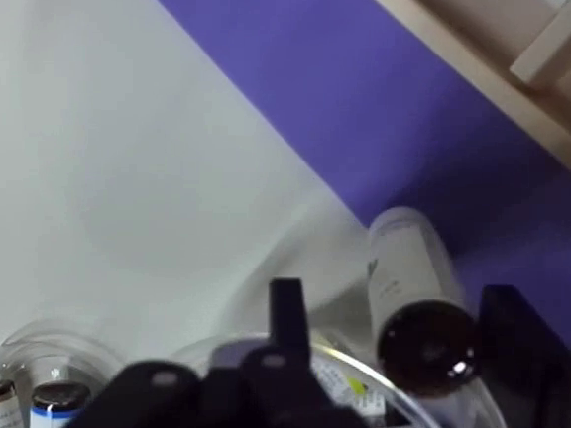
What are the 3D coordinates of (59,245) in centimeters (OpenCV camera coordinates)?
(-9.7, 1.3, 30.9)

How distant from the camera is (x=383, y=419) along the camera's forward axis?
0.201m

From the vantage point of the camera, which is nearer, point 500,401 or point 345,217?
point 500,401

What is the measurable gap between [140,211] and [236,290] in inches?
2.05

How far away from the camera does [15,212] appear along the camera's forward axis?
0.319 metres

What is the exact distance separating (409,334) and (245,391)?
54 millimetres

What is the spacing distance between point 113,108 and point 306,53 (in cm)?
8.6

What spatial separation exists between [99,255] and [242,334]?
7.3 centimetres

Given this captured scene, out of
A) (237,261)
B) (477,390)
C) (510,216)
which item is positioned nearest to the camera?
(477,390)

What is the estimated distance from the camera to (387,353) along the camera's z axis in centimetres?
16.3

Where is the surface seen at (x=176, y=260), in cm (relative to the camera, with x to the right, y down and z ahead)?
(-4.3, 1.8, 28.3)

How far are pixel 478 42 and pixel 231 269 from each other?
0.118 metres

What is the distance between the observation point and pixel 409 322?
0.530ft

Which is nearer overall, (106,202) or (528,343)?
(528,343)

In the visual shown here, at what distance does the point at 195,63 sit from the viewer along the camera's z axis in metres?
0.271

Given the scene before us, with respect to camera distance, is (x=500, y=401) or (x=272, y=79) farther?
(x=272, y=79)

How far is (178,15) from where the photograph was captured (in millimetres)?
272

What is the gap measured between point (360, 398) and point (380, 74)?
104 millimetres

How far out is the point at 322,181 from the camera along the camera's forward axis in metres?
0.253

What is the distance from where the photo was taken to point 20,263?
319mm

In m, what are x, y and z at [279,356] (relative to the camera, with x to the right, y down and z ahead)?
(-0.001, 0.025, 0.126)

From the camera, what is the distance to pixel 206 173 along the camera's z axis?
10.77 inches

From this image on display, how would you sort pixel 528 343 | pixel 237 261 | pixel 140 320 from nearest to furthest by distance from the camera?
pixel 528 343 < pixel 237 261 < pixel 140 320
